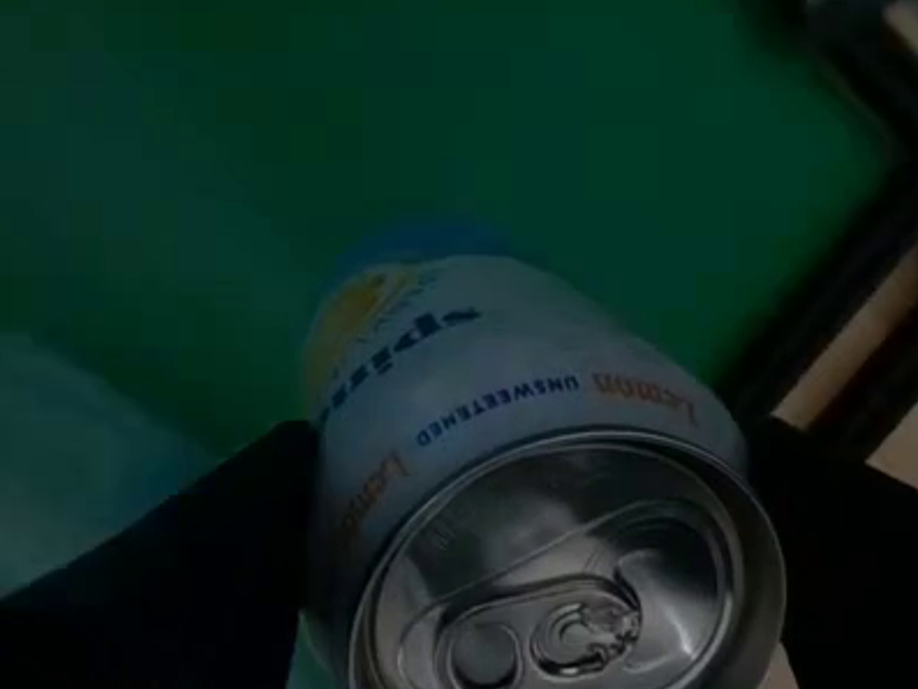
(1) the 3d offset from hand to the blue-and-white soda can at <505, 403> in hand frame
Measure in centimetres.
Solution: Move the gripper 0.3 cm to the left, 1.6 cm up and 1.6 cm back.
